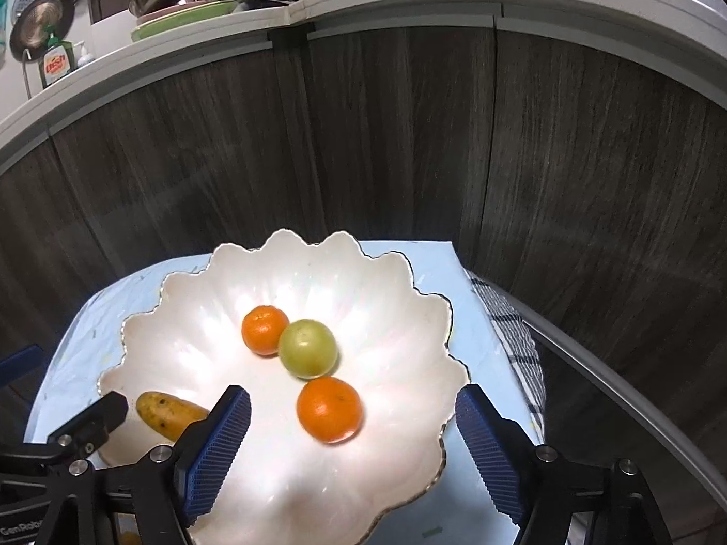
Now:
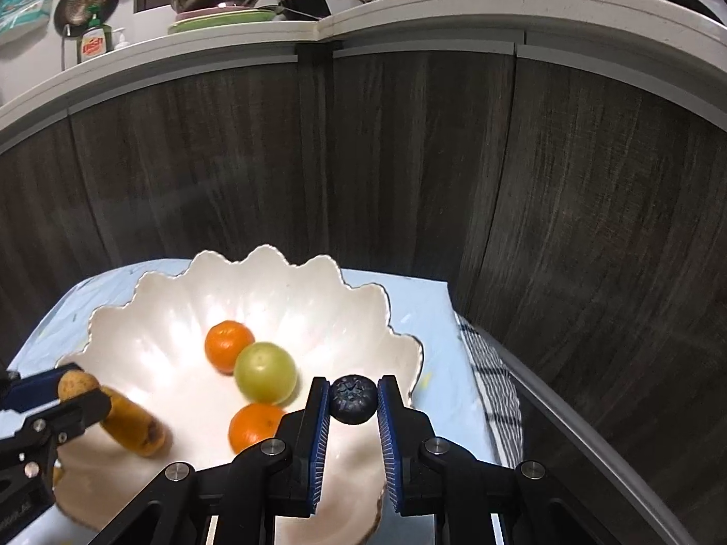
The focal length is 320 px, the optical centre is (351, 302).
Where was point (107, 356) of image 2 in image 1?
[146, 363]
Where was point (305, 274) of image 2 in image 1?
[325, 251]
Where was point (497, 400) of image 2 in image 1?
[515, 343]
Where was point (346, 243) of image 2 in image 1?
[342, 211]
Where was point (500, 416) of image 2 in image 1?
[520, 356]
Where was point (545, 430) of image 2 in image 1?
[561, 369]
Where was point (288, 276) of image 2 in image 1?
[308, 256]
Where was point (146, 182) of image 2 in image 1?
[139, 186]
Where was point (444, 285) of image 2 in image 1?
[449, 244]
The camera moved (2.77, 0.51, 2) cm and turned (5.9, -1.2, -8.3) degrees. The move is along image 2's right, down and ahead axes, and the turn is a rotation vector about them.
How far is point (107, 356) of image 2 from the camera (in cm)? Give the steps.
Same point in image 1: (146, 363)
Lens distortion: too large to triangulate
Depth by eye ≈ 21.9 cm
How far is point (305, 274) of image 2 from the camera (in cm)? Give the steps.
Same point in image 1: (325, 251)
Lens distortion: small
With the camera's turn undone = (325, 251) rotated by (-5.9, 1.2, 8.3) degrees = (337, 282)
Disparity in x = 337 − 305 = 32 px
Pixels from centre = 337 − 351 = -14 px
Depth = (focal length × move right − pixels from centre × move ahead) ÷ disparity = (320 × 2.77 − (-14) × 2) ÷ 32 = (886.4 − (-28)) ÷ 32 = 914.4 ÷ 32 = 28.6 cm
